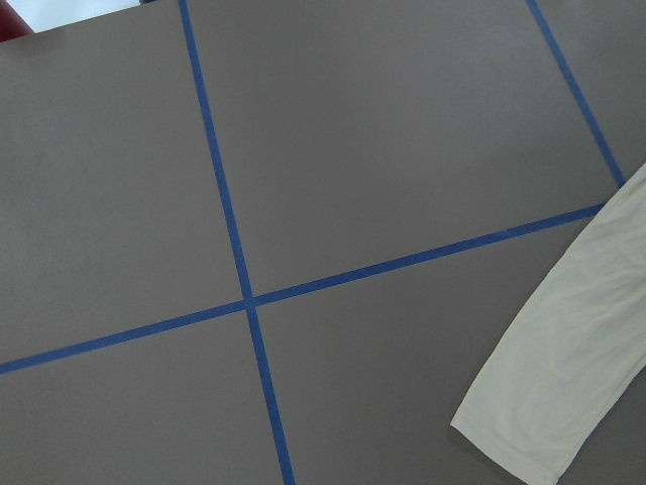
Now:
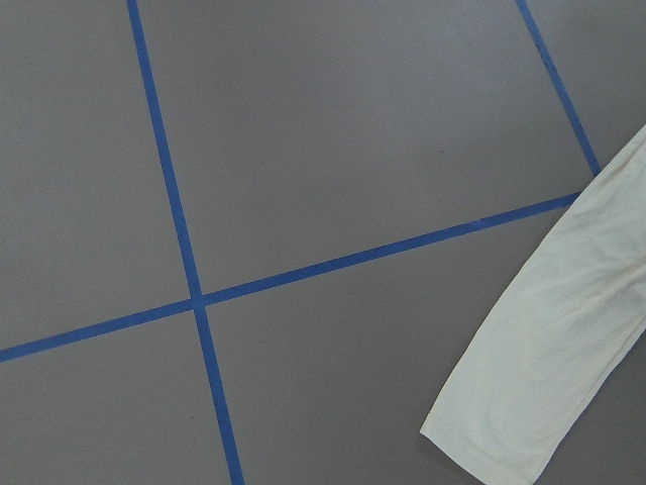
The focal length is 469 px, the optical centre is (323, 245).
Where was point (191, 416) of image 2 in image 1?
[243, 404]
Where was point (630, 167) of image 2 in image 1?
out of view
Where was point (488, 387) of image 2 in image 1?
[515, 385]
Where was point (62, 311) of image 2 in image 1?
[133, 310]
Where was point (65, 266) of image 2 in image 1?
[135, 270]
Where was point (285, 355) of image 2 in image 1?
[326, 351]
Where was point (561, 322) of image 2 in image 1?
[587, 325]
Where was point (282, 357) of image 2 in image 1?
[324, 353]
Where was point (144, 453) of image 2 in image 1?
[203, 435]
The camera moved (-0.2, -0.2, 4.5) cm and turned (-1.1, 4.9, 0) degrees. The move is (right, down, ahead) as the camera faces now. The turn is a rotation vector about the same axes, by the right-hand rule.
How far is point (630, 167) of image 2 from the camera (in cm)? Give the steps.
Same point in image 1: out of view, so can't triangulate
Estimated depth ~ 45.5 cm
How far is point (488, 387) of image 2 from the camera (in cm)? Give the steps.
Same point in image 1: (515, 385)
Lens distortion: small
With the camera's turn undone = (515, 385) rotated by (1.1, -4.9, 0) degrees = (469, 371)
Shift in x = 469 - 488 = -19 px
Pixels from centre = 469 - 323 = 146 px
Depth = (focal length * move right - pixels from centre * move ahead) / shift = (469 * (-0.2) - 146 * 4.5) / (-19) = (-93.8 - 657) / (-19) = -750.8 / (-19) = 39.5 cm
